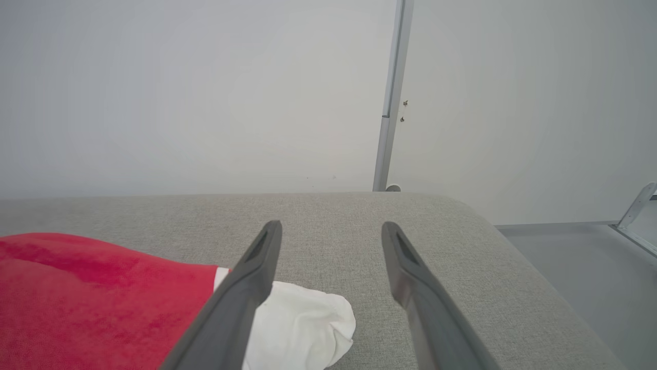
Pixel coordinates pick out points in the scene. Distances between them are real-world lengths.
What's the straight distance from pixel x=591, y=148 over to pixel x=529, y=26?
Somewhere around 446 mm.
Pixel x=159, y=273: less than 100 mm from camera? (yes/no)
No.
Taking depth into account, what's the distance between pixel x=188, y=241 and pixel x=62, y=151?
Around 436 mm.
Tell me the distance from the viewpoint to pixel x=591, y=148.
Somewhere near 727 mm.
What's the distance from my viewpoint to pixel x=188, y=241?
Approximately 311 mm.
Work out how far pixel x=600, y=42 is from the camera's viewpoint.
Maybe 592 mm.
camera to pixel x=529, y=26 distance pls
Close to 554 mm.
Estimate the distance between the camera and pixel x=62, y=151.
Roughly 497 mm.
